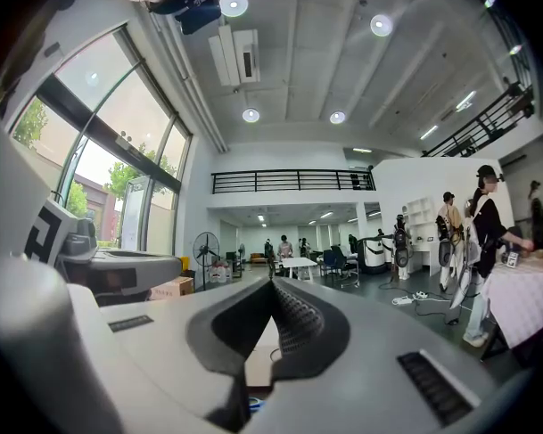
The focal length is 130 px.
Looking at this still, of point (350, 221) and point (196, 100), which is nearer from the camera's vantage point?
point (196, 100)

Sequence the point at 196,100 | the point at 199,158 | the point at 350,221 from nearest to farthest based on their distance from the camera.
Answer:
the point at 196,100
the point at 199,158
the point at 350,221

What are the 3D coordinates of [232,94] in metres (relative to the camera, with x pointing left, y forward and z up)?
(1.274, 3.253, 3.888)

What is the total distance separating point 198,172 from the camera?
11.616ft

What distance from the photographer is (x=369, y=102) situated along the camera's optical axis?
10.544 feet

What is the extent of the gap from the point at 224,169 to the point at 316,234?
17.190ft

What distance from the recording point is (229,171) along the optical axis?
4.461m

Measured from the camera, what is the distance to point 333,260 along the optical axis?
3.246 m

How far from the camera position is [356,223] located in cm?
641.7

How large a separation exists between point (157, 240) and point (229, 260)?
293.7cm

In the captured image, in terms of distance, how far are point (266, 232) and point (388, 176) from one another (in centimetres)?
557.4

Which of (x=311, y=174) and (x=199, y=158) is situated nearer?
(x=199, y=158)

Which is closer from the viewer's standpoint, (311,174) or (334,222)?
(311,174)

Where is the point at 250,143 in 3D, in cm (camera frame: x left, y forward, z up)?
(81.4, 462.1, 273.6)

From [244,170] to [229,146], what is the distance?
127.8 centimetres

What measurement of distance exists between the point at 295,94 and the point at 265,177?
3071mm

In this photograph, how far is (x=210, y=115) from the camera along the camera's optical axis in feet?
9.921

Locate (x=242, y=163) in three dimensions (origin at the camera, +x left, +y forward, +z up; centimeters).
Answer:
(104.9, 450.5, 189.0)

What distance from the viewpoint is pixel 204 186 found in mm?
3909

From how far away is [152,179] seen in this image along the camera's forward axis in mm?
2161

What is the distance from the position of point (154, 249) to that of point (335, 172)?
565.9 cm

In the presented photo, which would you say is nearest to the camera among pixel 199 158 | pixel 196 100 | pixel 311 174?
pixel 196 100

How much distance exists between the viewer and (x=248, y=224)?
6.741m
